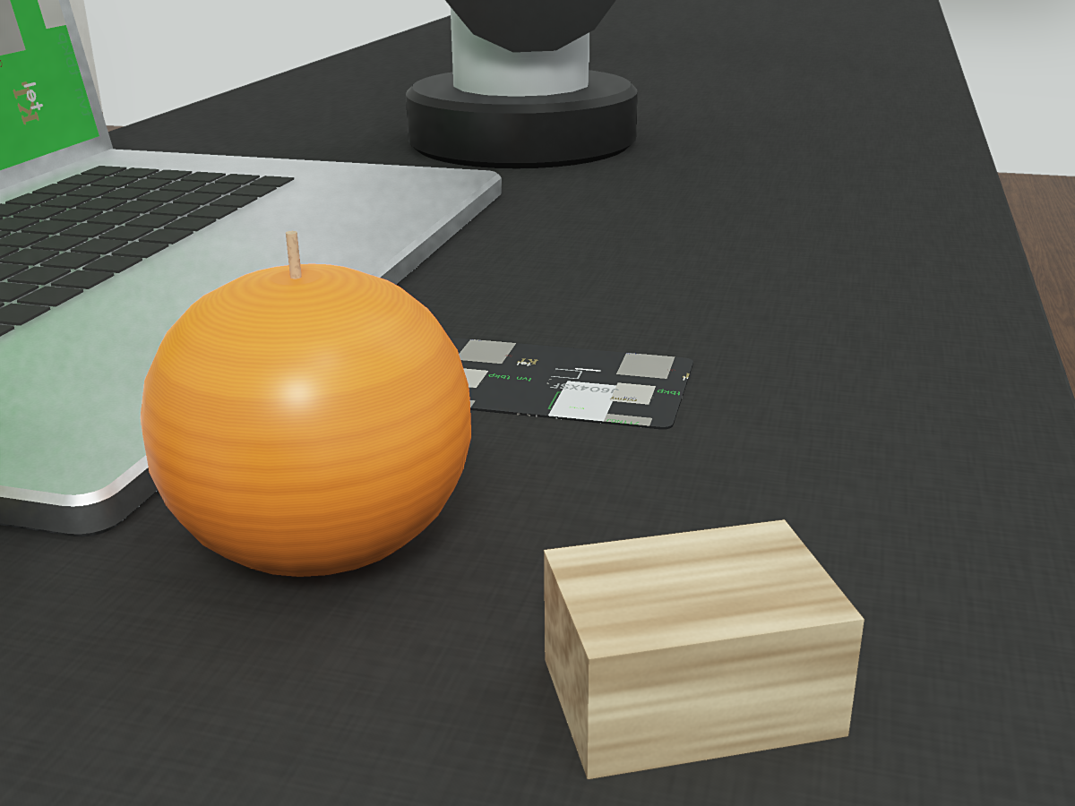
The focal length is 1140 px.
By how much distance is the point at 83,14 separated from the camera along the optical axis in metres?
4.766

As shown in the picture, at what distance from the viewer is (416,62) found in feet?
3.232

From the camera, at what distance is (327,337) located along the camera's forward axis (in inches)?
9.28

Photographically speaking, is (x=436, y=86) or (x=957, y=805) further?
(x=436, y=86)

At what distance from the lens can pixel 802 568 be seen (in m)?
0.221

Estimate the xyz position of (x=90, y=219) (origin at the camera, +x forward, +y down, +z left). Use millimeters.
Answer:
(500, -80, 196)

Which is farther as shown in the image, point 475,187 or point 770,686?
point 475,187

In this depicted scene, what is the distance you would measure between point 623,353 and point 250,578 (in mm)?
165

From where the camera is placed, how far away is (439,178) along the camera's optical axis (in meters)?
0.565

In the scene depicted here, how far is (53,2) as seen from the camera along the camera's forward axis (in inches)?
23.29

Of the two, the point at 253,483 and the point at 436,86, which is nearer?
the point at 253,483

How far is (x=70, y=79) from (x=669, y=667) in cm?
53.0

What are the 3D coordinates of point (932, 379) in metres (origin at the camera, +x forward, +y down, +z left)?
(0.368, -0.008, -0.127)

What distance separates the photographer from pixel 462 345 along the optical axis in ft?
1.300

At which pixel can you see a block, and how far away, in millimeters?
(697, 647), 201 millimeters

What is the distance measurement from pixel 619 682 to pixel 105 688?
0.108 m

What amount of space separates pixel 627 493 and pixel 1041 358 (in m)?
0.170

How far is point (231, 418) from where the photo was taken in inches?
9.08
